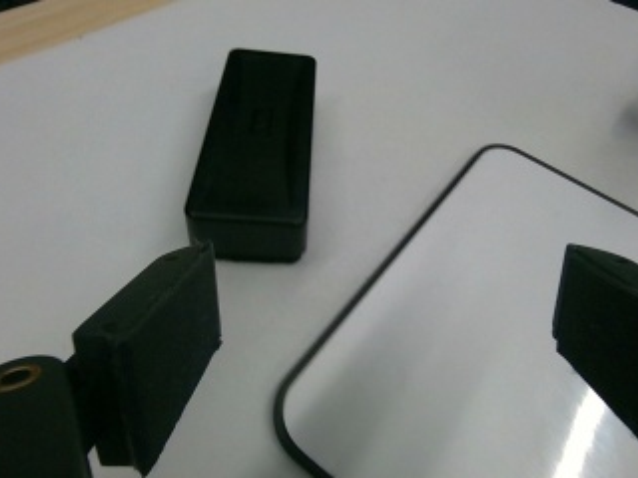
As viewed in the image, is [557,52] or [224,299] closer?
[224,299]

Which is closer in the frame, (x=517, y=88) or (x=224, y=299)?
(x=224, y=299)

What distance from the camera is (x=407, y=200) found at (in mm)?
223

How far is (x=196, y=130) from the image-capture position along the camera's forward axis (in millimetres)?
244

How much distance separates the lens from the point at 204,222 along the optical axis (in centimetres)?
17.6

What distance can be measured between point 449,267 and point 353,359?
6.4 cm

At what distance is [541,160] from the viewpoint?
0.823ft

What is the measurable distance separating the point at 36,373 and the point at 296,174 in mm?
139

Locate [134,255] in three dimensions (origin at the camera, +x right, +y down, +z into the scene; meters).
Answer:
(-0.080, 0.007, 0.194)

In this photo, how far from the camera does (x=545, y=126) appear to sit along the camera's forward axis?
27.1 cm

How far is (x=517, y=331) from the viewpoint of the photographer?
0.178m

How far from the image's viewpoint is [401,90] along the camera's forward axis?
0.281m

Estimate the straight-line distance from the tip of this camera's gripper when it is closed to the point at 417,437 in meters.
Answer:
0.076

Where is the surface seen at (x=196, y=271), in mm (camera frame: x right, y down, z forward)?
(-24, 6, 86)

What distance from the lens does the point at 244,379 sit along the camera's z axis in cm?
16.4

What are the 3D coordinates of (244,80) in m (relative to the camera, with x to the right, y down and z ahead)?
(-0.039, -0.083, 0.229)

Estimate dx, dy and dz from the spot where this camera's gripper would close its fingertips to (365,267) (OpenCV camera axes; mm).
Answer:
(4, 6, 84)

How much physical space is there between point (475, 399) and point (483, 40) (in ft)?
0.925

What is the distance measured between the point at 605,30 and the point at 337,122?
28.1cm

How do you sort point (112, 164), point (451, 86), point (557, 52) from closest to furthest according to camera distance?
point (112, 164) → point (451, 86) → point (557, 52)

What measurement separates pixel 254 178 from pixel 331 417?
3.99 inches

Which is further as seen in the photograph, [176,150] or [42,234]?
[176,150]

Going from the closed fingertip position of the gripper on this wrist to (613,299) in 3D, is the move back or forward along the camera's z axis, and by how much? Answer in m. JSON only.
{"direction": "back", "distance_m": 0.037}

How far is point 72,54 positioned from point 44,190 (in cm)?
11.3

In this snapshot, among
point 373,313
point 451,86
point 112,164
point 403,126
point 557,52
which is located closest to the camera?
point 373,313

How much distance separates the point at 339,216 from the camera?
0.214 m

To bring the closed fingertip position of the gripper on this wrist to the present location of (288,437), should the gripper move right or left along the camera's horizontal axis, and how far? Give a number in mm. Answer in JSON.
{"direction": "left", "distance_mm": 28}
